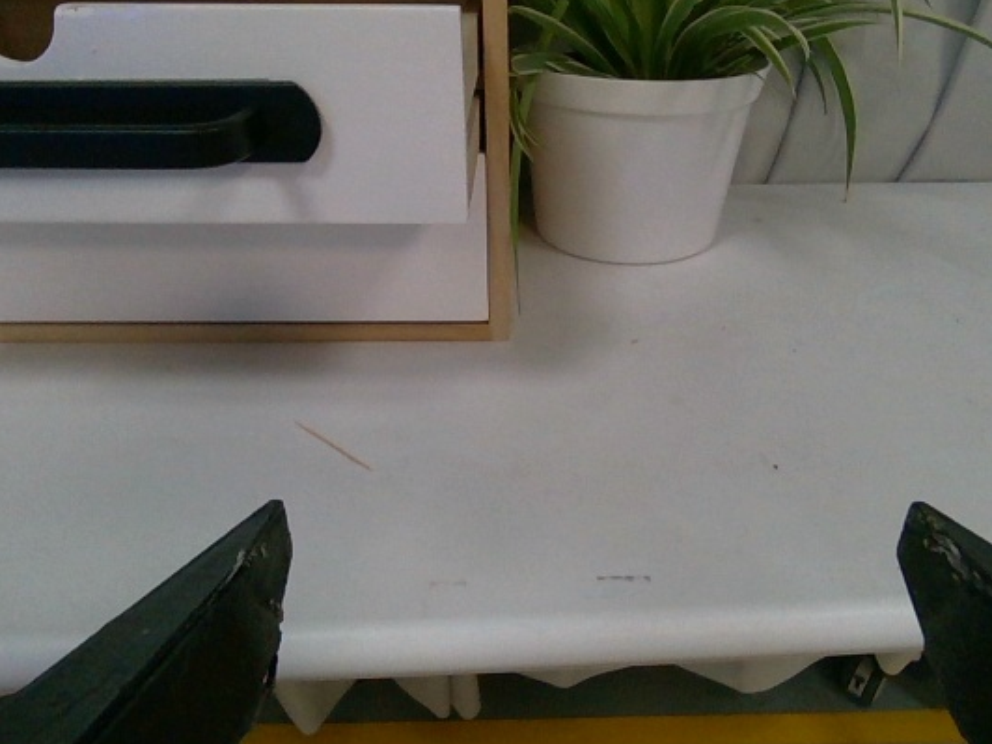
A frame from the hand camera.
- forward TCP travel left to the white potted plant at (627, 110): 41.2 centimeters
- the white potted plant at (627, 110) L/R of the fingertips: Right
